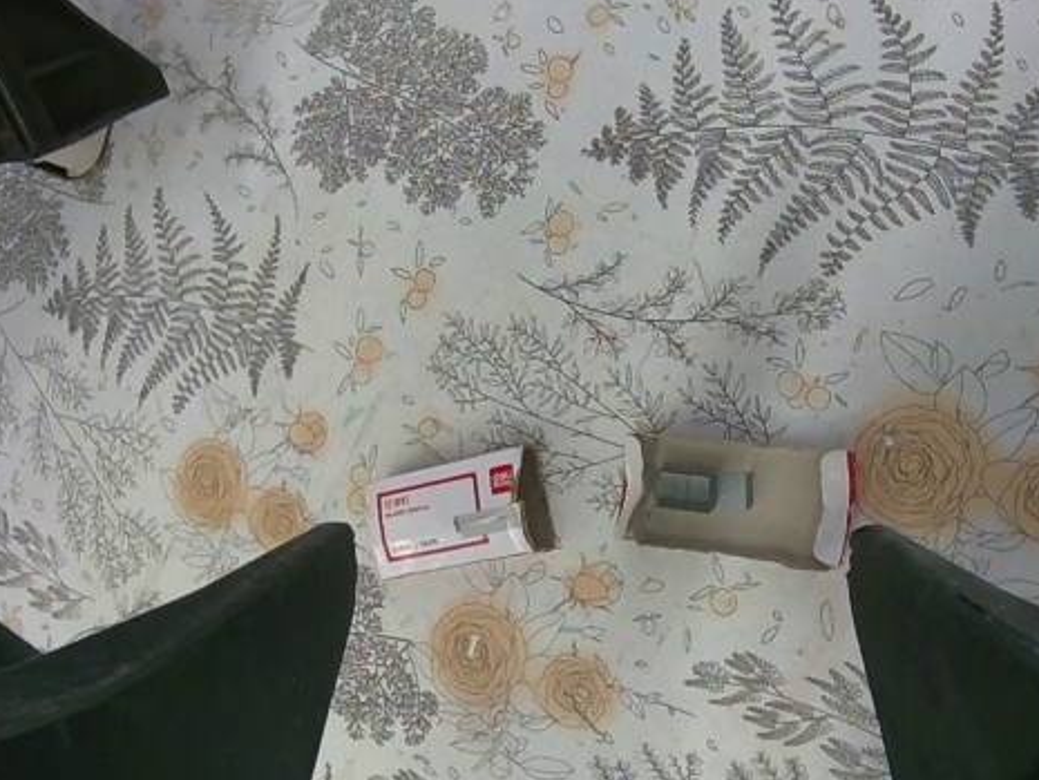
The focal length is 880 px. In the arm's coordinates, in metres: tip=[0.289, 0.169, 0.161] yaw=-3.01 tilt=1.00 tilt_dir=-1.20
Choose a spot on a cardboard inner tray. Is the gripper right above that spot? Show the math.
Cardboard inner tray: pixel (745, 508)
Going straight down, the gripper lands at: (771, 527)
Offset right in the image ≈ -0.009 m
Offset up in the image ≈ 0.006 m
Image right, in the arm's axes = (cos(yaw), sin(yaw)) = (cos(-3.01), sin(-3.01)) = (-0.991, -0.131)
Image up, in the arm's axes = (-sin(yaw), cos(yaw)) = (0.131, -0.991)
Move = offset right · image right + offset up · image up = -0.009 · (-0.991, -0.131) + 0.006 · (0.131, -0.991) = (0.010, -0.005) m
Goal = tip + move = (0.289, 0.169) + (0.010, -0.005) = (0.299, 0.164) m
Distance to move = √(0.010² + (-0.005)²) = 0.011 m
Lined up (within 0.02 m)? 0.011 < 0.02, so yes
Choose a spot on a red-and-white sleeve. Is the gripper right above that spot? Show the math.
Red-and-white sleeve: pixel (456, 512)
Going straight down, the gripper lands at: (771, 527)
Offset right in the image ≈ -0.110 m
Offset up in the image ≈ 0.006 m
Image right, in the arm's axes = (cos(yaw), sin(yaw)) = (cos(-3.01), sin(-3.01)) = (-0.991, -0.131)
Image up, in the arm's axes = (-sin(yaw), cos(yaw)) = (0.131, -0.991)
Move = offset right · image right + offset up · image up = -0.110 · (-0.991, -0.131) + 0.006 · (0.131, -0.991) = (0.110, 0.008) m
Goal = tip + move = (0.289, 0.169) + (0.110, 0.008) = (0.399, 0.177) m
Distance to move = √(0.110² + 0.008²) = 0.110 m
Lined up (within 0.02 m)? 0.110 ≥ 0.02, so no
